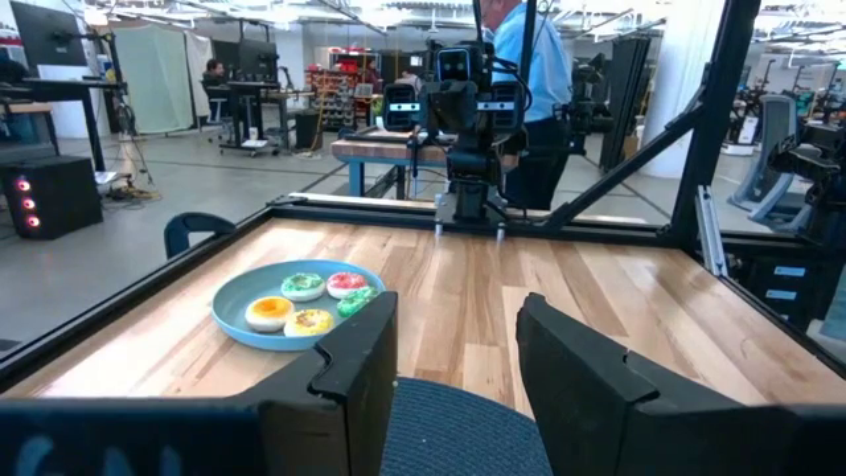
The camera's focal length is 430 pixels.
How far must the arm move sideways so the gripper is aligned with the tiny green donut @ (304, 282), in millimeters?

159 mm left

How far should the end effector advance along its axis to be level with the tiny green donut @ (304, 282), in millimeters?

roughly 375 mm

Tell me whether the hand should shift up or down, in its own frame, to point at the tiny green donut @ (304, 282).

down

